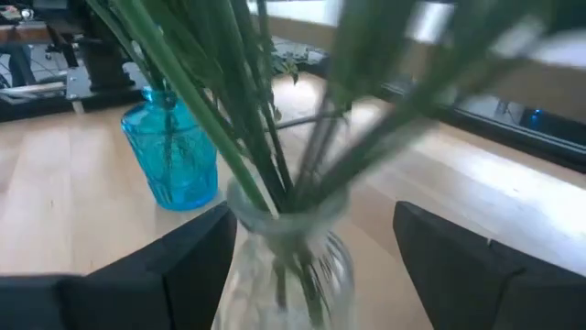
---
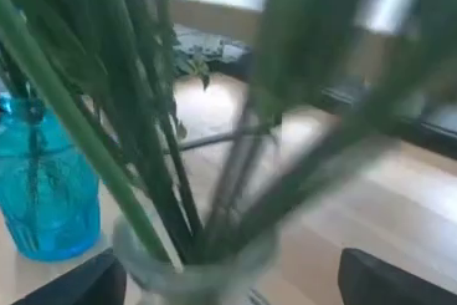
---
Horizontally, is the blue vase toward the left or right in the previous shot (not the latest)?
left

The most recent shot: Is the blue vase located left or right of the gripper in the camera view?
left

